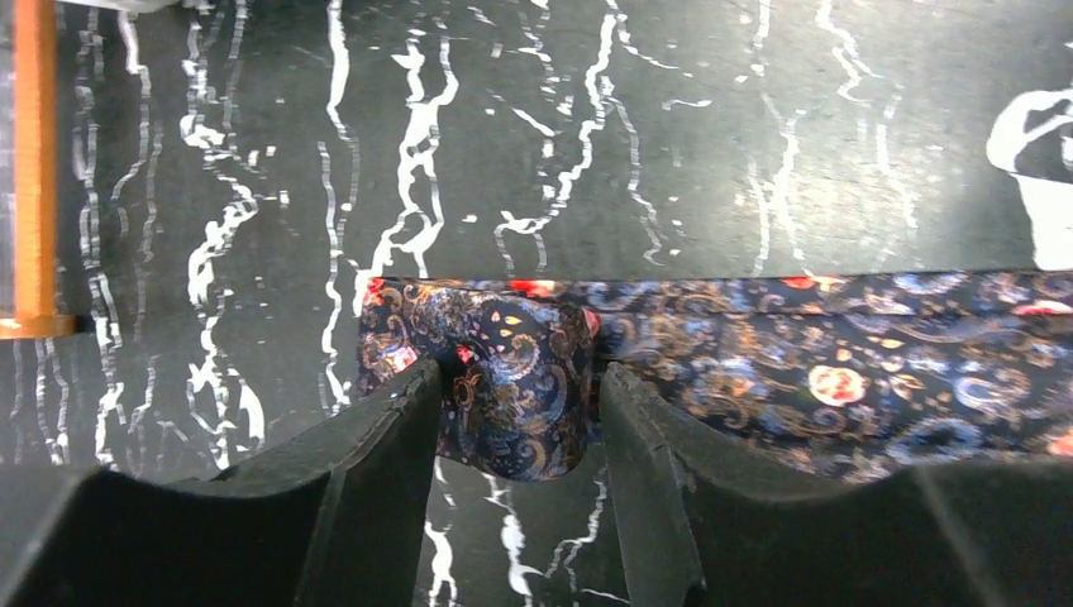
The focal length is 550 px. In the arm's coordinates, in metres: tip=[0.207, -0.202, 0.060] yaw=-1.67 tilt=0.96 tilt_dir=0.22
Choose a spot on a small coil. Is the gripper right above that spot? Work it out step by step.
Small coil: pixel (514, 392)
Going straight down, the gripper lands at: (517, 373)
Error right in the image ≈ 0.008 m
Error up in the image ≈ -0.002 m
Image right, in the arm's axes = (cos(yaw), sin(yaw)) = (cos(-1.67), sin(-1.67)) = (-0.099, -0.995)
Image up, in the arm's axes = (-sin(yaw), cos(yaw)) = (0.995, -0.099)
Move = error right * image right + error up * image up = 0.008 * (-0.099, -0.995) + (-0.002) * (0.995, -0.099) = (-0.003, -0.008) m
Target = tip + move = (0.207, -0.202) + (-0.003, -0.008) = (0.204, -0.210) m
Distance to move = sqrt((-0.003)^2 + (-0.008)^2) = 0.009 m
Lined up (within 0.02 m)? 0.009 < 0.02, so yes
